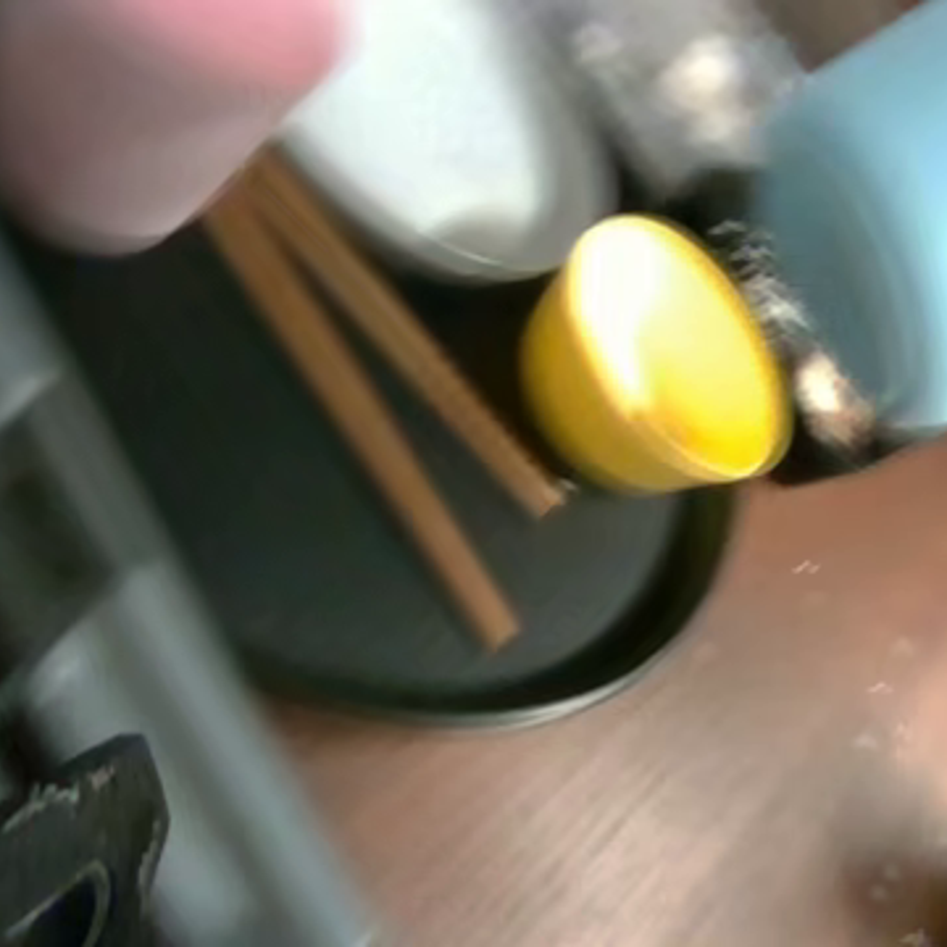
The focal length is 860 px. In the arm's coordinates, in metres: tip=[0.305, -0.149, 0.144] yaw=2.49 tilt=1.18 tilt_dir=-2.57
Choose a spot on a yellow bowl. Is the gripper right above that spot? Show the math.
Yellow bowl: at (682, 406)
Where the gripper would land: (347, 848)
Gap right in the picture ≈ 0.175 m
Gap up in the picture ≈ 0.228 m
Picture right, in the arm's axes = (cos(yaw), sin(yaw)) = (cos(2.49), sin(2.49)) = (-0.795, 0.606)
Picture up, in the arm's axes = (-sin(yaw), cos(yaw)) = (-0.606, -0.795)
Move = gap right · picture right + gap up · picture up = 0.175 · (-0.795, 0.606) + 0.228 · (-0.606, -0.795) = (-0.277, -0.075) m
New position = tip + move = (0.305, -0.149) + (-0.277, -0.075) = (0.028, -0.224) m
Distance to move = √((-0.277)² + (-0.075)²) = 0.287 m
Lined up (within 0.02 m)? 0.287 ≥ 0.02, so no
